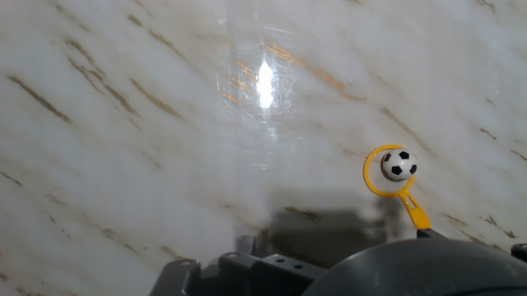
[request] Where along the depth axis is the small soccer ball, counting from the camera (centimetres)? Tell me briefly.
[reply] Estimated at 39.5 cm.
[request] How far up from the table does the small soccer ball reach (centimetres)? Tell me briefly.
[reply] Its top is 3.4 cm up.
